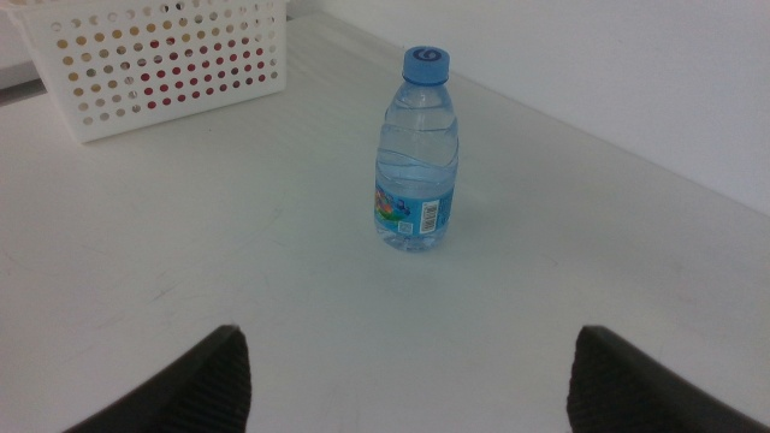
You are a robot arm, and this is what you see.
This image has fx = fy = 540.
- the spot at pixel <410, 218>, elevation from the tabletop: 4.7 centimetres
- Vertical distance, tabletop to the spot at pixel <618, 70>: 7.2 centimetres
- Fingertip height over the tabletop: 22.3 centimetres
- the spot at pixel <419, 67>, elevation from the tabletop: 16.3 centimetres
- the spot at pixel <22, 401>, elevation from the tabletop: 0.0 centimetres
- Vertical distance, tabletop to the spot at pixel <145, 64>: 7.8 centimetres
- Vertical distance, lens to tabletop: 32.4 centimetres
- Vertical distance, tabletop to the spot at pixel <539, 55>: 5.6 centimetres
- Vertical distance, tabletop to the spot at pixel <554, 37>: 8.2 centimetres
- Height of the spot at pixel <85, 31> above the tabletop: 12.4 centimetres
